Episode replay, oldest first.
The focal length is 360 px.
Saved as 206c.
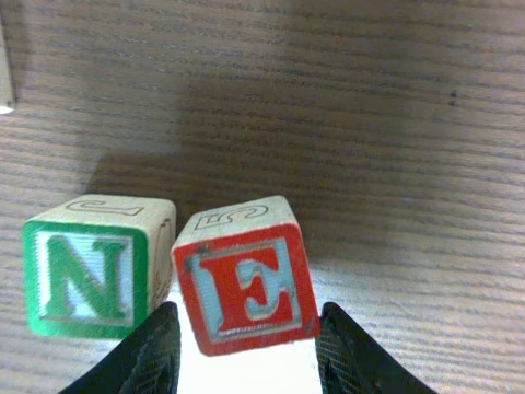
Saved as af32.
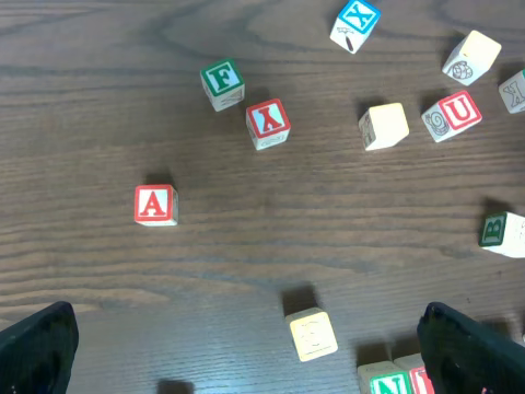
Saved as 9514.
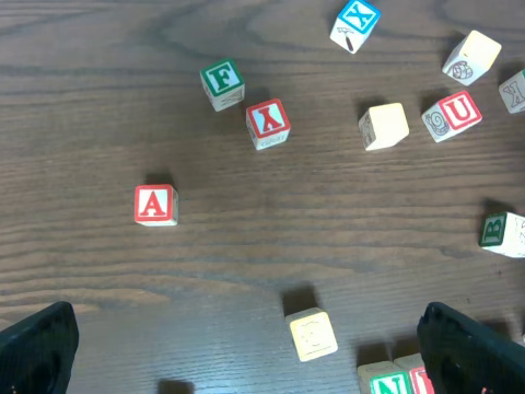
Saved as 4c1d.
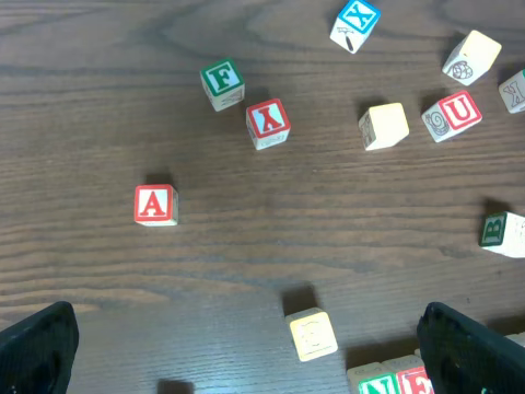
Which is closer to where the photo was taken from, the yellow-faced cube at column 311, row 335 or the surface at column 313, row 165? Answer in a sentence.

Between the yellow-faced cube at column 311, row 335 and the surface at column 313, row 165, the lens is nearest to the yellow-faced cube at column 311, row 335.

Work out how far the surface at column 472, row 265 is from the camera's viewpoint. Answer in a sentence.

From where the picture was taken, the surface at column 472, row 265 is about 12.7 inches away.

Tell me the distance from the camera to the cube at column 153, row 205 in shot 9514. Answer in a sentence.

In camera coordinates, the cube at column 153, row 205 in shot 9514 has a depth of 11.1 inches.

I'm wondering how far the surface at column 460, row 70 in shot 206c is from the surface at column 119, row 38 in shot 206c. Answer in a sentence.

The direct distance between the surface at column 119, row 38 in shot 206c and the surface at column 460, row 70 in shot 206c works out to 3.9 inches.

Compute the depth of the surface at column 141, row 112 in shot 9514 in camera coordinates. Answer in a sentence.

From the lens, the surface at column 141, row 112 in shot 9514 is about 12.9 inches away.

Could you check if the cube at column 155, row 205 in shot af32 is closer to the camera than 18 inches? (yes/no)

Yes

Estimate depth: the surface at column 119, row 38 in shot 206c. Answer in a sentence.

The depth of the surface at column 119, row 38 in shot 206c is 3.9 inches.

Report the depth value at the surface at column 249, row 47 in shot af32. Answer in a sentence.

From where the picture was taken, the surface at column 249, row 47 in shot af32 is about 13.7 inches away.

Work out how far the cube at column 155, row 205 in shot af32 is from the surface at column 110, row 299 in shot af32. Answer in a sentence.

As the crow flies, the cube at column 155, row 205 in shot af32 to the surface at column 110, row 299 in shot af32 is 3.7 inches.

